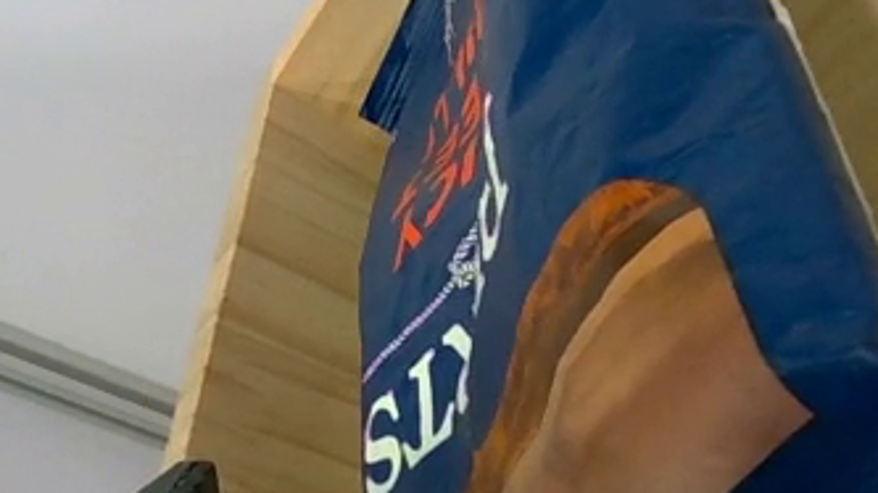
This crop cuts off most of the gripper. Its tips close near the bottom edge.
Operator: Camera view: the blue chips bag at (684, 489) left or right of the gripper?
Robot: Right, judging by the image.
